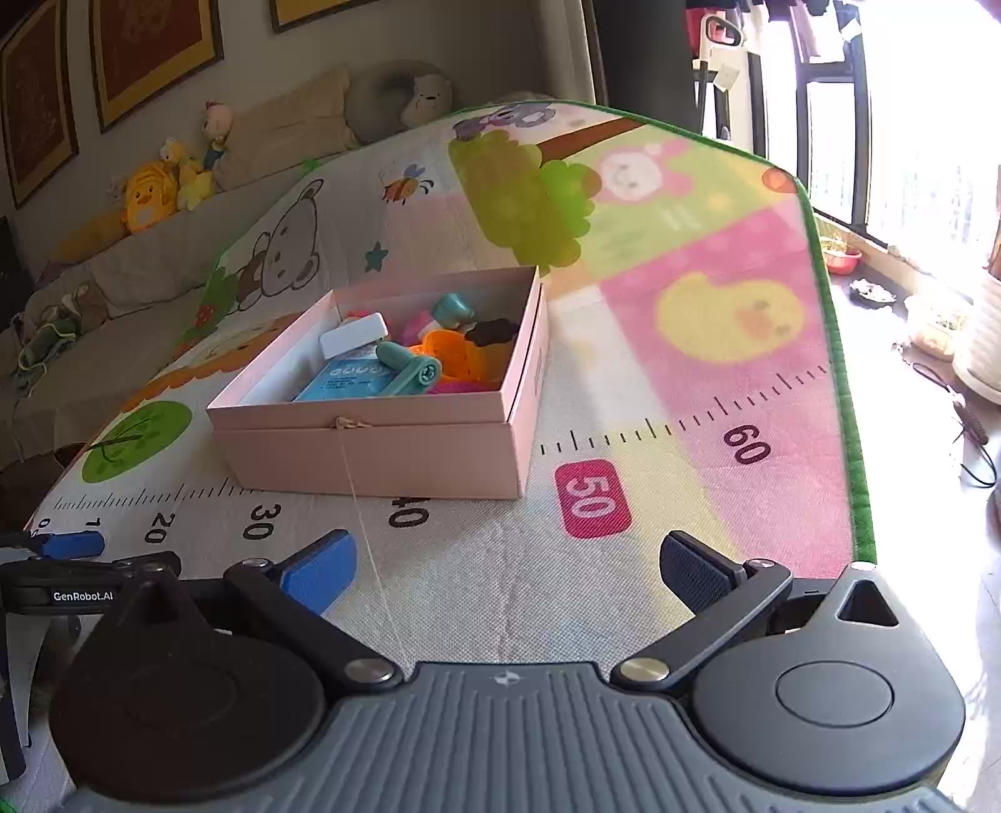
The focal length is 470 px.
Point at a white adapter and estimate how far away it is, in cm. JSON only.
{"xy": [354, 335], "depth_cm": 31.1}
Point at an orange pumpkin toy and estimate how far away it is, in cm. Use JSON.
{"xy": [454, 357], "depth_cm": 32.2}
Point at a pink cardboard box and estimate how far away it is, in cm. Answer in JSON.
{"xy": [388, 444], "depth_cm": 24.3}
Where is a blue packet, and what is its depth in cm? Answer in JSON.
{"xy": [348, 379], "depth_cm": 29.2}
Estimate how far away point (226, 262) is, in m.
0.809
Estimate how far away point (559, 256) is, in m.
0.470
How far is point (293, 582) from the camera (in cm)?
9.3
